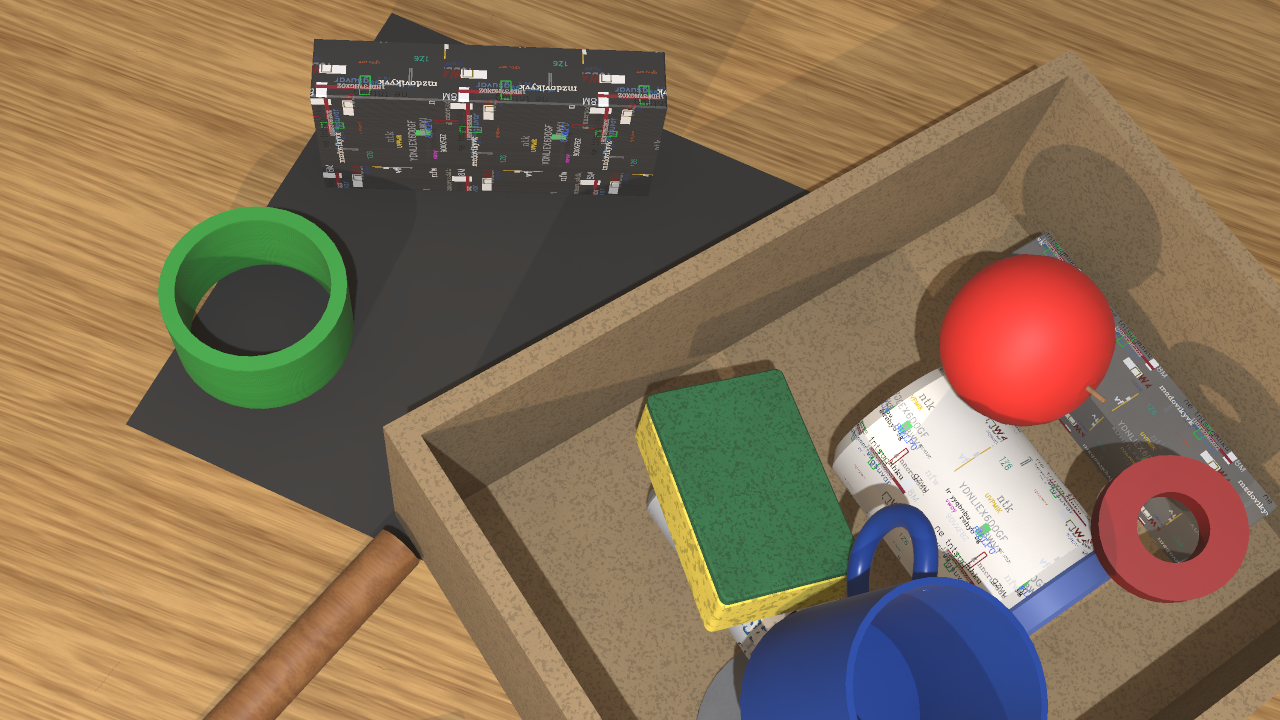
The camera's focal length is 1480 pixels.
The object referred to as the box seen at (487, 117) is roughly 178 mm long.
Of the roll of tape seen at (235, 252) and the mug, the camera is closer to the mug.
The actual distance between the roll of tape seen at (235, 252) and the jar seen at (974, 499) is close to 395 mm.
